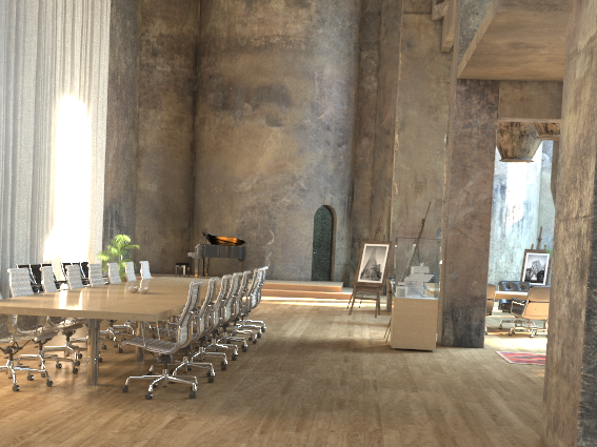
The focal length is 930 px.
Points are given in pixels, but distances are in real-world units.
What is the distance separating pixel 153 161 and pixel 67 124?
739cm

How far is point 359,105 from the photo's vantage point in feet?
95.2

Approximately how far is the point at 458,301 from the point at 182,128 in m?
16.8

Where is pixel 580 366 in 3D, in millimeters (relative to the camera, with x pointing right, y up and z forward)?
(1772, -901, 5806)

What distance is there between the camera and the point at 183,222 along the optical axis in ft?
94.4

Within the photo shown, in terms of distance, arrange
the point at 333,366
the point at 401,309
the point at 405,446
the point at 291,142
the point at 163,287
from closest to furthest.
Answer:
the point at 405,446 < the point at 333,366 < the point at 163,287 < the point at 401,309 < the point at 291,142

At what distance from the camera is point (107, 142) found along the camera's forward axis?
24465mm

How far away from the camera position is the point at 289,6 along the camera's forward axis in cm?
2730

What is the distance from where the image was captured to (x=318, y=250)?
27.8 m

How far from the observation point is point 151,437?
6.28 meters

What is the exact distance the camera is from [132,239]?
27.3 meters

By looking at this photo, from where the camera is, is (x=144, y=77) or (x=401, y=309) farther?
(x=144, y=77)

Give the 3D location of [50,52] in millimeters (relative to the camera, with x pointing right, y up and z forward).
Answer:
(-5106, 3505, 19247)

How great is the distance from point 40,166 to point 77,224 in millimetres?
2850

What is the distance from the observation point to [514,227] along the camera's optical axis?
27.2 meters

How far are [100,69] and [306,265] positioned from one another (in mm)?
8415

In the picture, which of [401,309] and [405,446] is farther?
[401,309]

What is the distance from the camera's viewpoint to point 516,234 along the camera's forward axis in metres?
27.3

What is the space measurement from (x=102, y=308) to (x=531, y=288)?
30.8 ft

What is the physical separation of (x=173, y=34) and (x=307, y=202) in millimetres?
6546

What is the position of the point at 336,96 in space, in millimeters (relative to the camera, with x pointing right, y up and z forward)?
(1113, 3744, 27900)

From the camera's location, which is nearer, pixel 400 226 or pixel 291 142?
pixel 400 226

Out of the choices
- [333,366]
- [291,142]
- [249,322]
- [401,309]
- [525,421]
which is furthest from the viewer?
[291,142]
